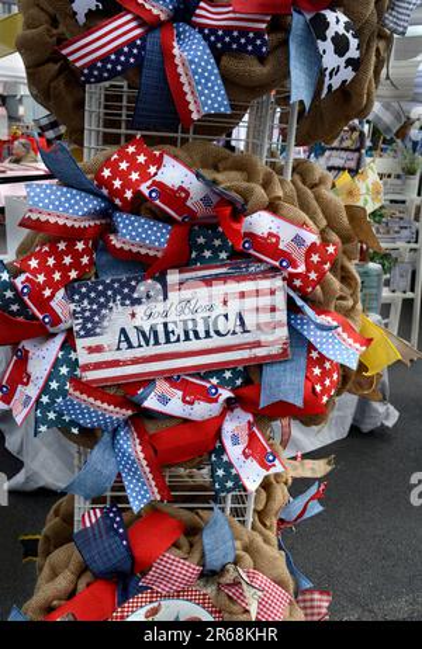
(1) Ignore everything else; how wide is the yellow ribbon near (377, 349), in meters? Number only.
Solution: 0.05
